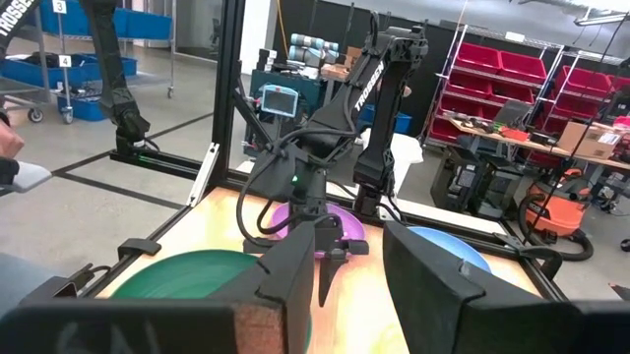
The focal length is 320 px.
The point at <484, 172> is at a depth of 97.3in.
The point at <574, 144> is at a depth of 92.1in.
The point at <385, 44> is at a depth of 19.9in.
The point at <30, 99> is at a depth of 105.0in.
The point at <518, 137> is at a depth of 98.1in.
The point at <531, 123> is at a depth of 139.2in.
